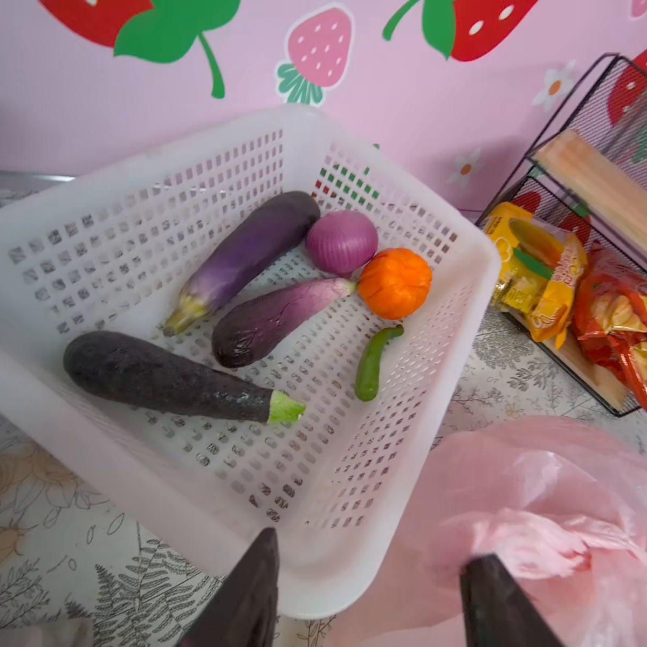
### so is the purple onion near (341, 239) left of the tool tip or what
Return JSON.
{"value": true}

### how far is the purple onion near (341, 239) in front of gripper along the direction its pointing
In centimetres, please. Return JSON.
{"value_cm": 29.5}

